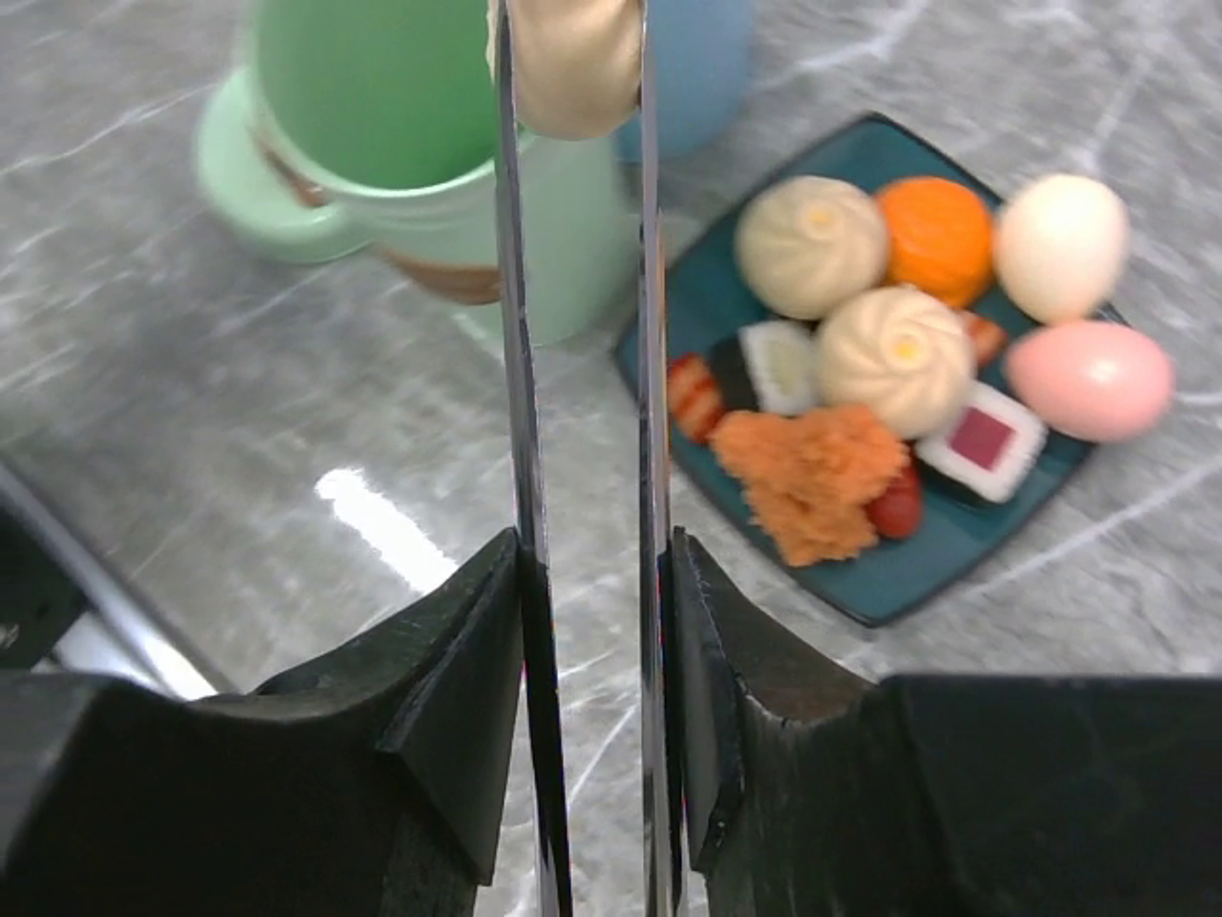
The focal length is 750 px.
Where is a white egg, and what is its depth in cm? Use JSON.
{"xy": [1062, 245], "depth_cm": 29.1}
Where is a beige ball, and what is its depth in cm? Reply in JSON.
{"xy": [571, 58], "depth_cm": 12.5}
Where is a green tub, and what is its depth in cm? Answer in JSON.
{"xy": [411, 117], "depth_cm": 31.2}
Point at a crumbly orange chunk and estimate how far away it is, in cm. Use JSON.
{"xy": [814, 480], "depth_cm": 27.1}
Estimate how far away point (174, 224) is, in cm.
38.7
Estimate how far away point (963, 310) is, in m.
0.325
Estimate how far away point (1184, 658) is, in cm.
32.0
